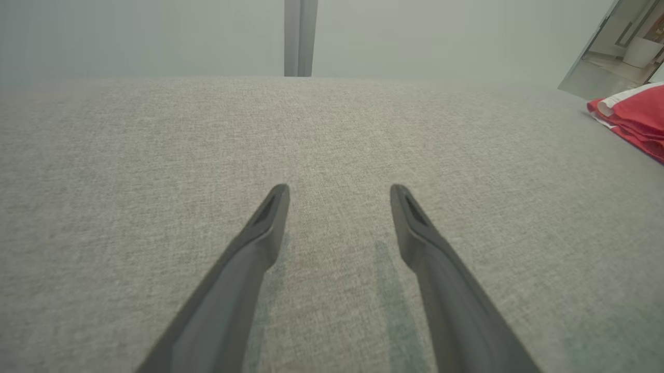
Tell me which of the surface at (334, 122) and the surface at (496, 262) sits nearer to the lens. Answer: the surface at (496, 262)
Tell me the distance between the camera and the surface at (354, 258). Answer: 112 mm
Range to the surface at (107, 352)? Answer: 75 mm
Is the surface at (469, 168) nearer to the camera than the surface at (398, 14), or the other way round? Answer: the surface at (469, 168)
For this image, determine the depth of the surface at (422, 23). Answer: 611 mm
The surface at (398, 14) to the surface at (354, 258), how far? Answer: 651 mm
